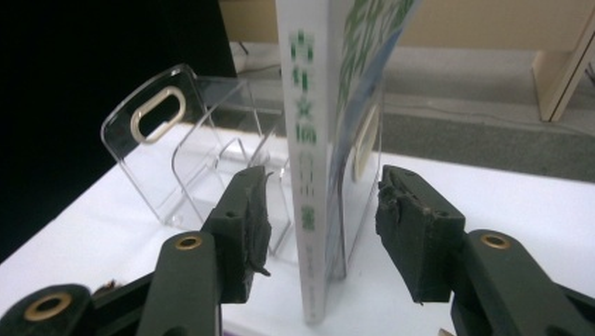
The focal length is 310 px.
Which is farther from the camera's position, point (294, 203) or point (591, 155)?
point (591, 155)

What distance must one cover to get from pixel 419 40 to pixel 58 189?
1635mm

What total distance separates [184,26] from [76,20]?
396 mm

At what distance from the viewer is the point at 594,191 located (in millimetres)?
324

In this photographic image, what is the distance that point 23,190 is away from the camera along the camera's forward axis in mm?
1080

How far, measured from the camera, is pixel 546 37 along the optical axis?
1188 mm

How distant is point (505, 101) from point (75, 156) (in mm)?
1991

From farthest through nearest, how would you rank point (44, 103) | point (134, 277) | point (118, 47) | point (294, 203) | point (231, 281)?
point (118, 47) → point (44, 103) → point (134, 277) → point (294, 203) → point (231, 281)

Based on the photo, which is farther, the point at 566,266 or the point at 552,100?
the point at 552,100

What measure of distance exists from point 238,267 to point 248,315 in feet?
0.784

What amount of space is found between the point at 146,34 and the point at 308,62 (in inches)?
59.69

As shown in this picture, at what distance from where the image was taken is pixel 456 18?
1.256 m

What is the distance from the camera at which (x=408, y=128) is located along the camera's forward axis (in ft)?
4.907

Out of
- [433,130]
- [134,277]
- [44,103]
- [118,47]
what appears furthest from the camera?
[433,130]

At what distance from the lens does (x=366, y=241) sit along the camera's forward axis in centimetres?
31.8

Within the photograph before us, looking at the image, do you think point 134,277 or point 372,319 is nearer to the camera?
point 372,319

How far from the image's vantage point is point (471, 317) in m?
0.060

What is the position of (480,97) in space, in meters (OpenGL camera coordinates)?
(0.959, 0.369, -1.599)

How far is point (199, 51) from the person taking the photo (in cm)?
140.5

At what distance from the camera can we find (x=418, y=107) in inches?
63.34

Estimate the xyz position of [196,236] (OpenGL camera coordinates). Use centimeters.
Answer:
(-2.2, -1.5, -6.7)

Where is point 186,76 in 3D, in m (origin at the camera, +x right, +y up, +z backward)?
(-0.134, 0.111, -0.369)

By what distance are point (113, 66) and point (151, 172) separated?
3.802ft
